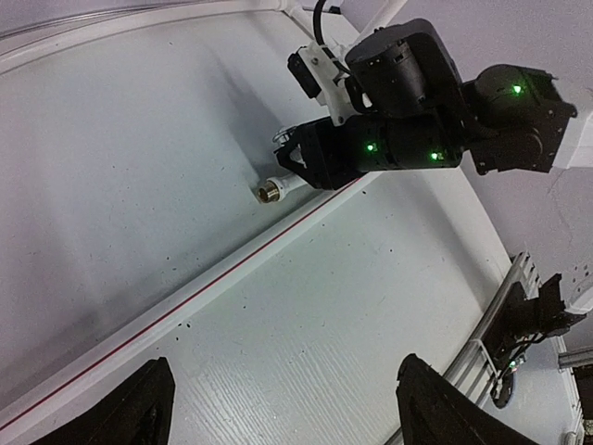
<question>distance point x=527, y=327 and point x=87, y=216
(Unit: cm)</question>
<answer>63.5cm</answer>
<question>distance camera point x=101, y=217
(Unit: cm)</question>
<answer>27.2cm</answer>
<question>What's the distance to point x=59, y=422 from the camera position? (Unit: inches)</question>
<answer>7.2in</answer>
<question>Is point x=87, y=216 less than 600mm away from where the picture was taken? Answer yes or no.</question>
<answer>Yes</answer>
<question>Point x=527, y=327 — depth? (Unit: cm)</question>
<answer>39.8cm</answer>
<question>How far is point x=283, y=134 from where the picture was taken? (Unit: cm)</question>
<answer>37.4cm</answer>
